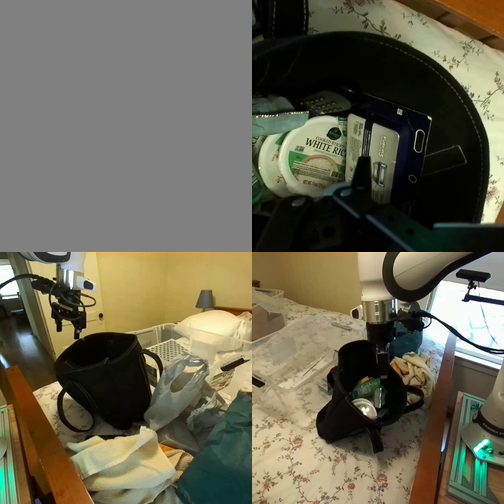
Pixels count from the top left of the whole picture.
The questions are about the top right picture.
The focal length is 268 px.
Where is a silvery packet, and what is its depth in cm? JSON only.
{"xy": [272, 120], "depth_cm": 34.4}
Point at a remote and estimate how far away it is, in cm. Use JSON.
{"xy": [325, 102], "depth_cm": 36.5}
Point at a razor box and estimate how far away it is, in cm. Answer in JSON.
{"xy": [378, 161], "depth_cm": 36.0}
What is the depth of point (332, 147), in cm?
43.3
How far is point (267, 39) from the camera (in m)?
0.229
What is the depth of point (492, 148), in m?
0.541
